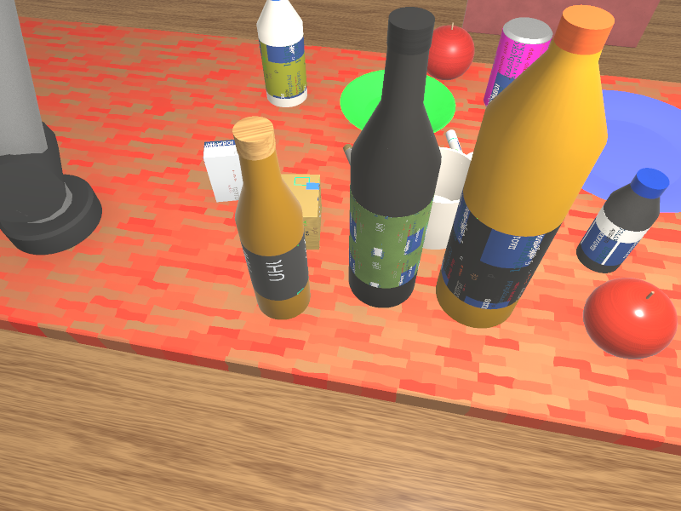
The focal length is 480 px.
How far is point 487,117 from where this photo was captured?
1.156 ft

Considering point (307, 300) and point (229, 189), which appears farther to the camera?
point (229, 189)

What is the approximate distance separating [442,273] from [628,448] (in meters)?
0.867

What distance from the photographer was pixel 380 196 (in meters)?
0.390

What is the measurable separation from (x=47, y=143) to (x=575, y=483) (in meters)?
1.132

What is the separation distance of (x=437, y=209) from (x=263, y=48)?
362mm

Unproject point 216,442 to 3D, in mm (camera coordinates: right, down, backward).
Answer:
(-277, 417, -1068)

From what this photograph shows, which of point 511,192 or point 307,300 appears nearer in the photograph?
point 511,192

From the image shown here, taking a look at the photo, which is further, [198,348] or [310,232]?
[310,232]

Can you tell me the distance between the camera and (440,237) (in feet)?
1.827

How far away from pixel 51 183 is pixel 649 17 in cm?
228.9

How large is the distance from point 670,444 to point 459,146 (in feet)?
1.381

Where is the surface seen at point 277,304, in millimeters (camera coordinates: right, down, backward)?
(-64, 50, -493)

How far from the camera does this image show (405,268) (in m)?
0.474

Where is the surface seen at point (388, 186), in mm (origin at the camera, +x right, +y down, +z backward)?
(38, -54, -379)

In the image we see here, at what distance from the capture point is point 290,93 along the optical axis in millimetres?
726

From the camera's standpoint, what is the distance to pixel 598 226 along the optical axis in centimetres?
52.1

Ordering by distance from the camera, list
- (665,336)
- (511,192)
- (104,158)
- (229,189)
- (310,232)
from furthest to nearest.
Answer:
(104,158) > (229,189) > (310,232) > (665,336) > (511,192)

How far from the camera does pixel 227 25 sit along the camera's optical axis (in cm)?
216.9

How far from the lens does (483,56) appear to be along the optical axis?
200.5 centimetres

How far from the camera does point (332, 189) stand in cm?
63.7

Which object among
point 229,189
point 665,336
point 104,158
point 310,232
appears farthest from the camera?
point 104,158

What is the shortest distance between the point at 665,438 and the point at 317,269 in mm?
380
